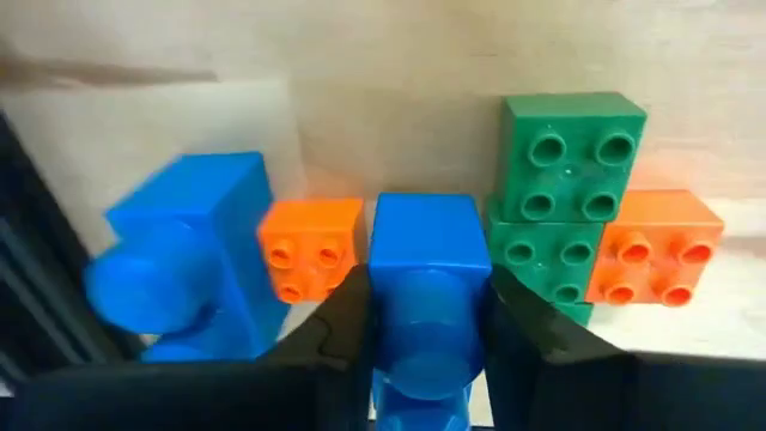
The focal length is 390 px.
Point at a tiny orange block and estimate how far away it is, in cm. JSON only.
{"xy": [661, 238], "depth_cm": 11.2}
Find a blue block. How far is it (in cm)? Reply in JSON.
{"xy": [429, 255], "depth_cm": 9.6}
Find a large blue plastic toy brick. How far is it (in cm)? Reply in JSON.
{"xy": [180, 286], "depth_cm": 9.8}
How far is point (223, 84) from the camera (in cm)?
12.5
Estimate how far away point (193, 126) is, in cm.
13.5
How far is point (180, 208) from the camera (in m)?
0.10
